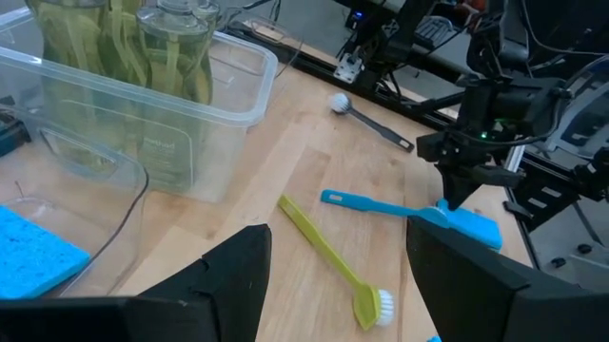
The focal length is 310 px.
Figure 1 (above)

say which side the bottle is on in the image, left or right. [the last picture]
left
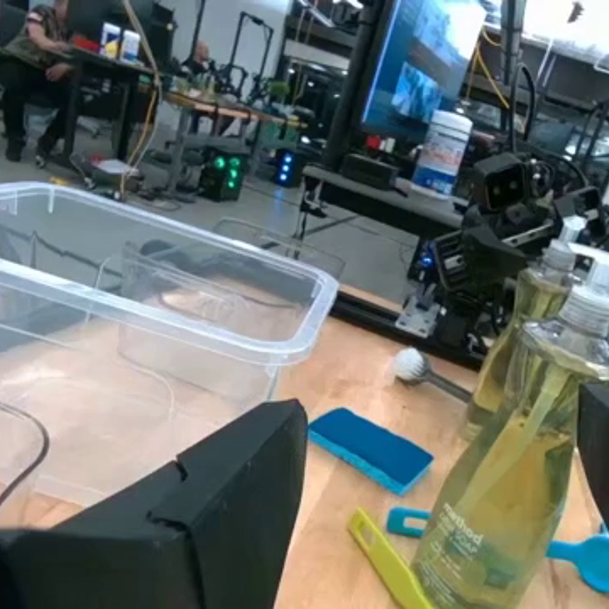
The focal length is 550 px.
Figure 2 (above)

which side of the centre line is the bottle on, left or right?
right
